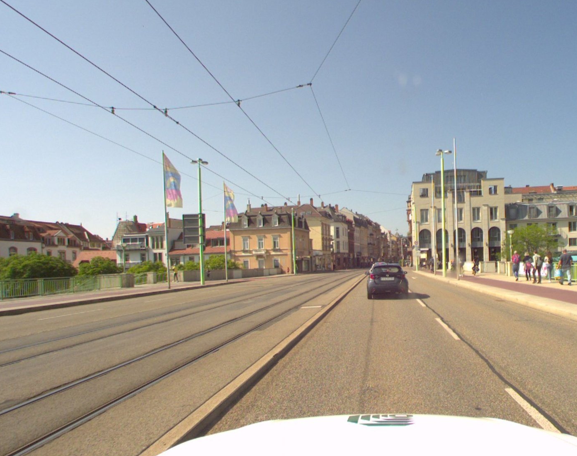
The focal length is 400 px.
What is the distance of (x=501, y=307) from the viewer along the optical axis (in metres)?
11.7

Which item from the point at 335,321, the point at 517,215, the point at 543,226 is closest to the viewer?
the point at 335,321

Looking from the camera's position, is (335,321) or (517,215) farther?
(517,215)

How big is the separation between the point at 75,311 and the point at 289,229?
179ft

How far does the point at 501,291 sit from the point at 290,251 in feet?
185

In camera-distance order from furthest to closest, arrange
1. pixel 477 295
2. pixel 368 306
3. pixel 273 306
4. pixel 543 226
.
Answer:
pixel 543 226 → pixel 477 295 → pixel 273 306 → pixel 368 306

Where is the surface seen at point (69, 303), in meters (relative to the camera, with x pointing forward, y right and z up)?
(21.48, -10.01, -3.60)

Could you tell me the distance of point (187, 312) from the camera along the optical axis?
13859 millimetres

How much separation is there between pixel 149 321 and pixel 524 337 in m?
9.56

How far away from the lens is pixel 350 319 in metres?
10.6

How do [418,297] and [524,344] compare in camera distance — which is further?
[418,297]

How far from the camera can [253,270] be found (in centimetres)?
5951

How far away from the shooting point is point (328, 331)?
887cm

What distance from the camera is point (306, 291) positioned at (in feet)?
72.6

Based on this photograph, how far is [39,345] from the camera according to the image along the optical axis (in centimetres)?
895

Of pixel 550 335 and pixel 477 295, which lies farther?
pixel 477 295

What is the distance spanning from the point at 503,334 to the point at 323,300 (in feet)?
28.7

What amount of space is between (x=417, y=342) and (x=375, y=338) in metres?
0.95

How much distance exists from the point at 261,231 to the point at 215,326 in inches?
2491

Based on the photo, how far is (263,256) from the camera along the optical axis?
73043mm

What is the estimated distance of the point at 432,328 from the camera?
335 inches

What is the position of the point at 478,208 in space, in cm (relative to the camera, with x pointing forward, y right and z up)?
(6211, 3154, 340)

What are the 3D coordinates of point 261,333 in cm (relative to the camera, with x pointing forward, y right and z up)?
(855, -50, -218)
